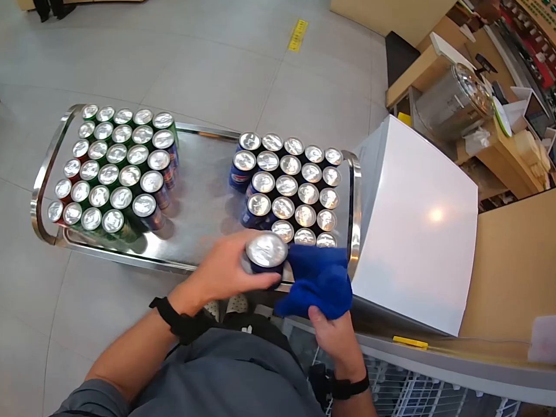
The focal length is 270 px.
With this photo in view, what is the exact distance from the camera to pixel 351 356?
1.145 feet

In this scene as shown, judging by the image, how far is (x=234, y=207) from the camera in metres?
0.750

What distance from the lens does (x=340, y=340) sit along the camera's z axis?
346 mm

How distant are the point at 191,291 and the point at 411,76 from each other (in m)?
2.197

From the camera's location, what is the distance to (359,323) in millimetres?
1156

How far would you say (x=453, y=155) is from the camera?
1.663 meters

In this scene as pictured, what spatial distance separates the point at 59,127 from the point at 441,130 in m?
2.103

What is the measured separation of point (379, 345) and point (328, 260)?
0.898 ft

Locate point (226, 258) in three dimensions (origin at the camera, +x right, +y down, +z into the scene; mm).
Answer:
(-73, 71, 374)

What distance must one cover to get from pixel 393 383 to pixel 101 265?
5.046 ft

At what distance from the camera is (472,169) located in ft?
5.886

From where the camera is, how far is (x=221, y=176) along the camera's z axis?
0.768m

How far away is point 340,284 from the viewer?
348mm

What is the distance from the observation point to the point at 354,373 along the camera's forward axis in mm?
346

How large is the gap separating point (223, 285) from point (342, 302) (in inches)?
6.67

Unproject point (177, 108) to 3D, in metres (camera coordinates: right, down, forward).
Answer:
(-0.683, -0.719, 1.699)

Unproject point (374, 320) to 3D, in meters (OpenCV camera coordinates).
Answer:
(0.457, 0.501, 1.105)
